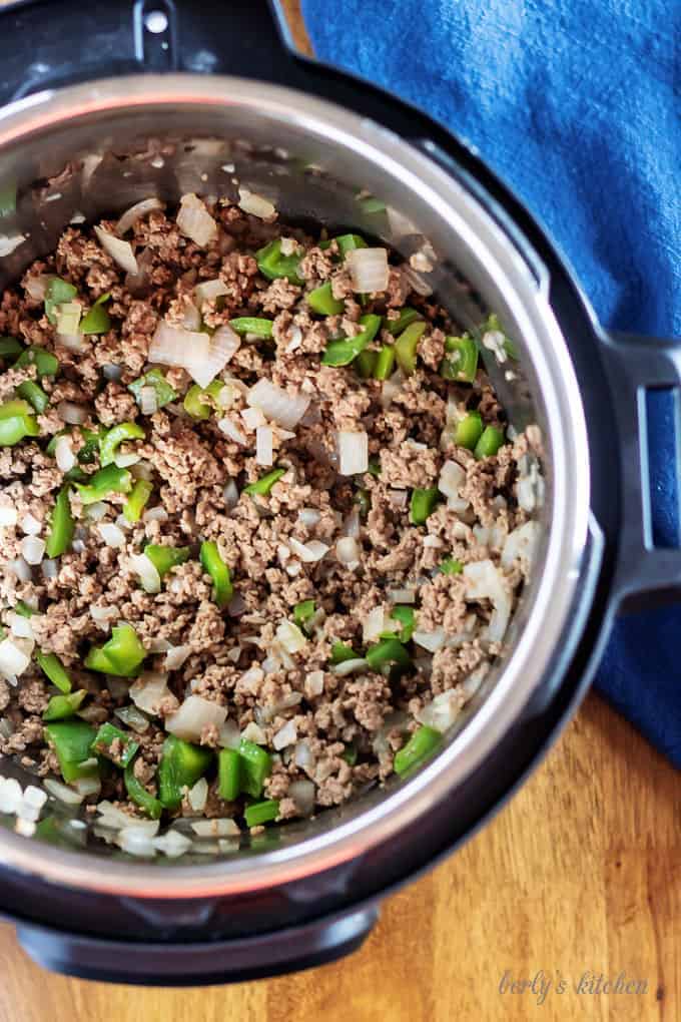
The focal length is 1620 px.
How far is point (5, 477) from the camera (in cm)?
57.8
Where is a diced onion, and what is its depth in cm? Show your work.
Pixel: (489, 591)
Edges: (478, 561), (503, 637)
Size in pixels = √((503 − 478)² + (637 − 561)²) = 80 px
Real size ≈ 2.6 cm
Distance = focal length × real size ÷ size in pixels = 1620 × 2.6 ÷ 80 = 52.6 cm
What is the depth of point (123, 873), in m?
0.487
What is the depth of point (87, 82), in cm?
49.1
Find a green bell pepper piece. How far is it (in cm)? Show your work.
Pixel: (60, 525)
Edges: (56, 556), (66, 483)
Size in pixels = √((66 − 56)² + (556 − 483)²) = 74 px
Real size ≈ 2.6 cm
Distance = focal length × real size ÷ size in pixels = 1620 × 2.6 ÷ 74 = 56.9 cm
